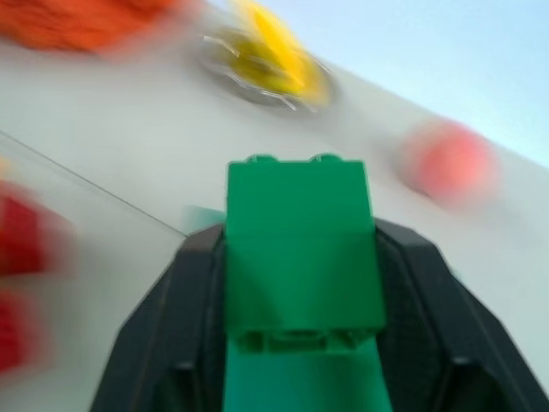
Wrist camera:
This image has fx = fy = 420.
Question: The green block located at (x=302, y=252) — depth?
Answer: It's 8.3 centimetres away.

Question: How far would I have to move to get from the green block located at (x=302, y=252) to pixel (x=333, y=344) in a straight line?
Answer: My estimate is 2.1 centimetres.

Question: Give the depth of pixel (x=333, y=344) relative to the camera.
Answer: Depth: 8.7 centimetres.

